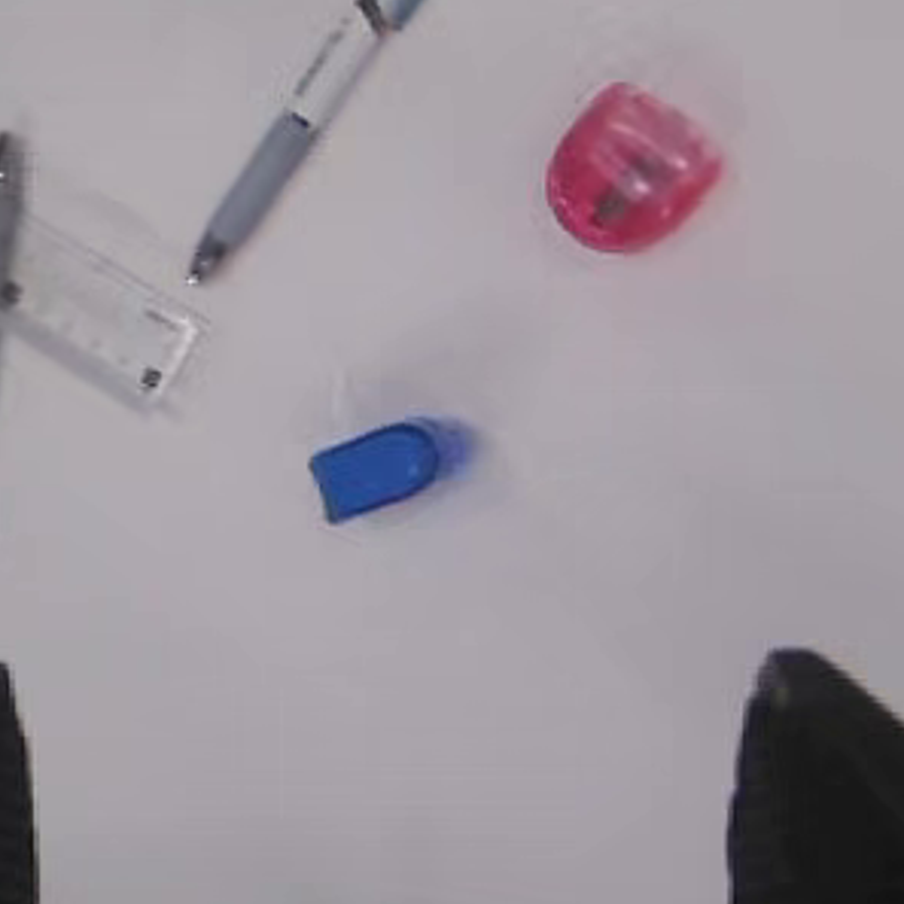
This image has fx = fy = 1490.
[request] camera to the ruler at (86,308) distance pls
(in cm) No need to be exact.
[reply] about 43cm
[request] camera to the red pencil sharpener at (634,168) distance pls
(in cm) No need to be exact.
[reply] about 38cm
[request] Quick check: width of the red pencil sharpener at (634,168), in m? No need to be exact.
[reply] about 0.04m
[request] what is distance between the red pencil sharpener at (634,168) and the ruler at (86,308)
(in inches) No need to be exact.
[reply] about 6in
